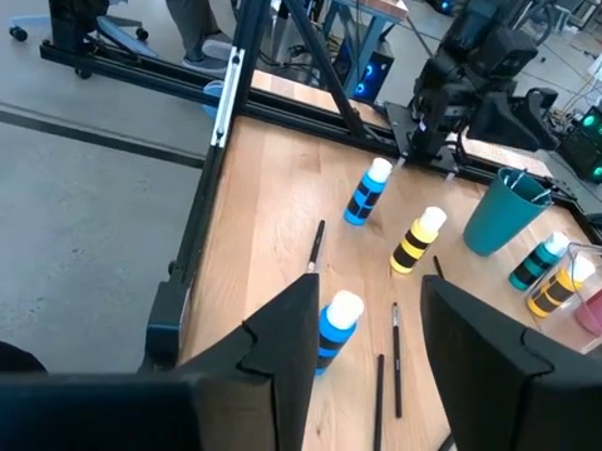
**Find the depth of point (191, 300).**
Approx. 0.419 m

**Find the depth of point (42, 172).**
Approx. 1.538 m

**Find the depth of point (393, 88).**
Approx. 3.056 m

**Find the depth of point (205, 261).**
Approx. 0.458 m

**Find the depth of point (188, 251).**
Approx. 0.453 m

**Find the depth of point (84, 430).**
Approx. 0.037 m

